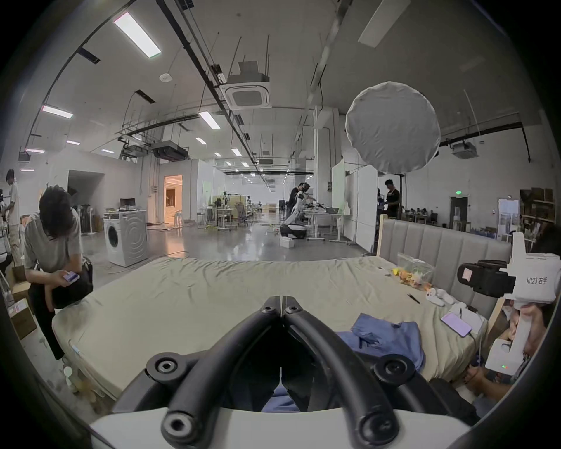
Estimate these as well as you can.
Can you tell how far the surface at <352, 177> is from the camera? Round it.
~3.9 metres.
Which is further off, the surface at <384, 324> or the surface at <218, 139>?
The surface at <218, 139>.
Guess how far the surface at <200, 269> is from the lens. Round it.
~1.0 metres.
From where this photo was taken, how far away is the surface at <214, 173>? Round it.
~7.3 metres.
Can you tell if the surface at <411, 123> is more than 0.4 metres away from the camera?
Yes.
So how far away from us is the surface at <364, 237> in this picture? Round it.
~3.2 metres.
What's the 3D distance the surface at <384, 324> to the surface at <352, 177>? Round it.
~4.0 metres.
